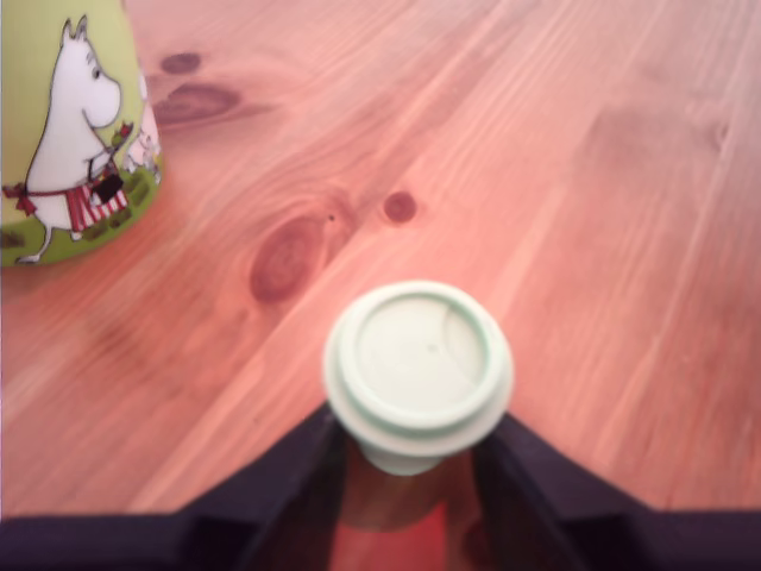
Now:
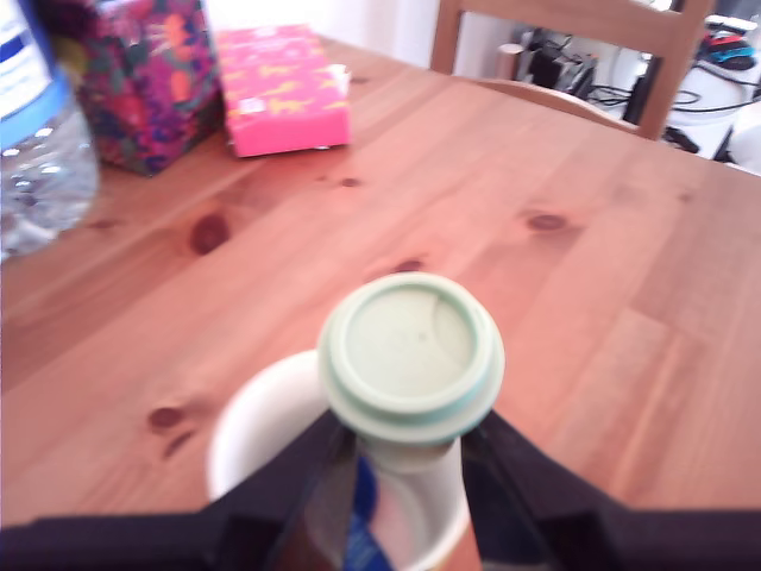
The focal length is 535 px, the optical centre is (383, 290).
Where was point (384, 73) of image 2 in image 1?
out of view
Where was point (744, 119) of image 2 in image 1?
out of view
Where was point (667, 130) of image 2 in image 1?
out of view
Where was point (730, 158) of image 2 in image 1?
out of view
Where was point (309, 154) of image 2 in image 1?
out of view
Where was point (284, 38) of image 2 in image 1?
out of view
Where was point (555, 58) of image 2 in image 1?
out of view
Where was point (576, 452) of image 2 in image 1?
[368, 93]
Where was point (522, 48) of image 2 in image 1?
out of view
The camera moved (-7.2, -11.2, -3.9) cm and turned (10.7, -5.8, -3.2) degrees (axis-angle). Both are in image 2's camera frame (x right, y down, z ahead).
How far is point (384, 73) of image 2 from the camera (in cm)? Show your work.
Same point in image 1: out of view, so can't triangulate
Estimated depth: about 52.5 cm
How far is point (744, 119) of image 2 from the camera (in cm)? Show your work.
Same point in image 1: out of view, so can't triangulate
Estimated depth: about 123.2 cm
